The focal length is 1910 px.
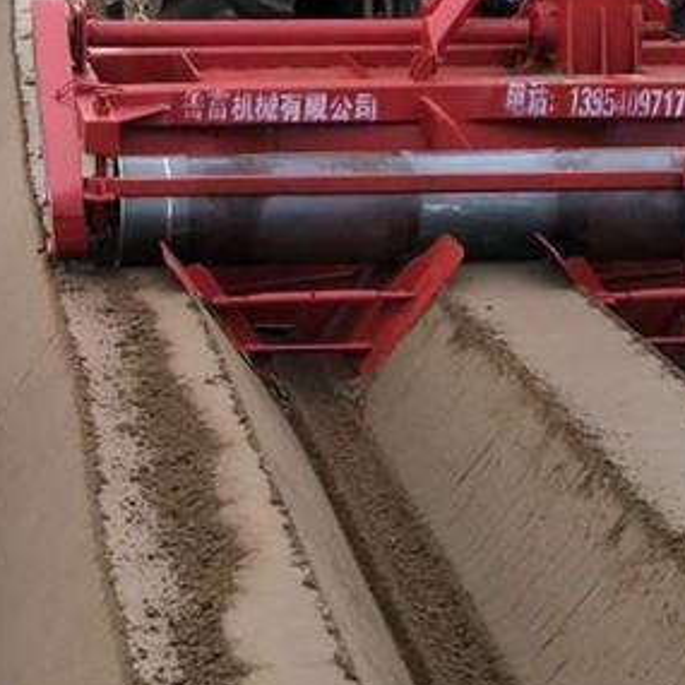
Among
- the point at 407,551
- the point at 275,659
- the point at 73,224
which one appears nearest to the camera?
the point at 275,659

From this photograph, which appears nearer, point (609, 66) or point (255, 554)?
point (255, 554)

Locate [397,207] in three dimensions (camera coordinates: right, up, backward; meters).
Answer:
(0.11, 0.28, -3.99)

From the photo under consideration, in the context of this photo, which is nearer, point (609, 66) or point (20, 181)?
point (609, 66)

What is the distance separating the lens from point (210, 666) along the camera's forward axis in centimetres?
260

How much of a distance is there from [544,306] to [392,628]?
3.29ft

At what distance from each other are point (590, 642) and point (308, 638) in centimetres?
45

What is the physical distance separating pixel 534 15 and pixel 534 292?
2.56ft

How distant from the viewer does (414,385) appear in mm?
3834

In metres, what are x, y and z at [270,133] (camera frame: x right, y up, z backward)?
(-0.15, 0.45, -4.07)

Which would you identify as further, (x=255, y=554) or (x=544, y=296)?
(x=544, y=296)

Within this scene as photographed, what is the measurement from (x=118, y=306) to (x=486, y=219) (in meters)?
0.79

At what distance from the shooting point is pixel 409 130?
414cm

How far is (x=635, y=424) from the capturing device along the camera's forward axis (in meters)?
3.28

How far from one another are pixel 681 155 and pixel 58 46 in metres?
1.41

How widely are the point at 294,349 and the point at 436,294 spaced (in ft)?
1.15

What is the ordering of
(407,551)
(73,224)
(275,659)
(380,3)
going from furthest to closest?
(380,3) > (73,224) > (407,551) > (275,659)

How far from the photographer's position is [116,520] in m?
3.04

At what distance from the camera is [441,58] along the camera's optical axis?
171 inches

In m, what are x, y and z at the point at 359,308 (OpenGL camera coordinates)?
(0.04, 0.07, -4.19)

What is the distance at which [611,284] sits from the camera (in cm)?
421

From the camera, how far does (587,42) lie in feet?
14.1

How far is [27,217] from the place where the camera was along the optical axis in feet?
16.0
